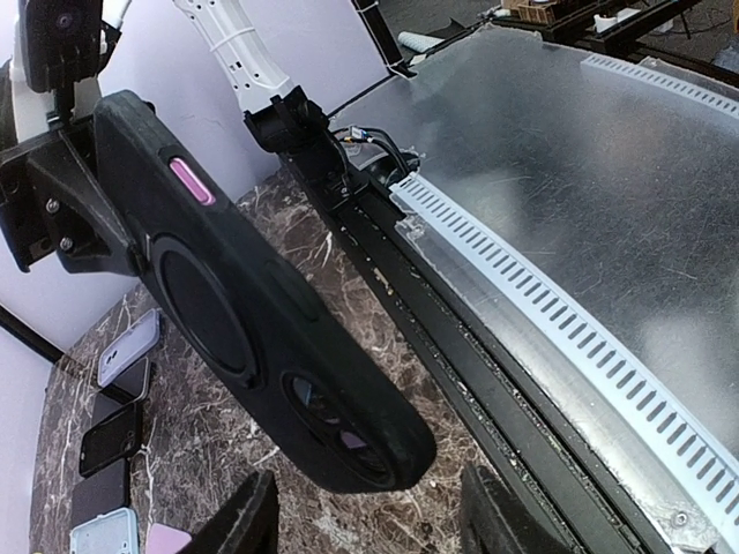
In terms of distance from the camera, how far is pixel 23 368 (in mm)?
653

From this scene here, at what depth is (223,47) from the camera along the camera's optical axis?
0.397 metres

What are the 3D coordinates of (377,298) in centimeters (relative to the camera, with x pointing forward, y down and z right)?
(38.5, 1.9, 1.7)

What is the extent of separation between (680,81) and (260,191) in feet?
2.229

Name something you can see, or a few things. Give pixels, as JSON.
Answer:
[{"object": "phone", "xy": [344, 429]}]

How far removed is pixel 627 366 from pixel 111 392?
0.633m

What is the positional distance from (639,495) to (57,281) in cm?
98.8

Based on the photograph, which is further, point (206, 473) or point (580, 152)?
point (580, 152)

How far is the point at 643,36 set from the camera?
1.491 ft

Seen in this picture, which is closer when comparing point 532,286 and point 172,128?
point 532,286

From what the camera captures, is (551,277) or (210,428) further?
(210,428)

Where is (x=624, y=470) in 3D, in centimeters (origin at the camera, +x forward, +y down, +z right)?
(19.2, 12.2, 16.7)

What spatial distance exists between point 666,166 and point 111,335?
0.853m

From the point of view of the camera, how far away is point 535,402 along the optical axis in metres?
0.252

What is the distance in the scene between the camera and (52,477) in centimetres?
45.7

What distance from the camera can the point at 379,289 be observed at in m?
0.391

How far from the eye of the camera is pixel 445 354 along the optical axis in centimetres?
31.4

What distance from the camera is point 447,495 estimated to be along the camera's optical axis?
24.0 cm
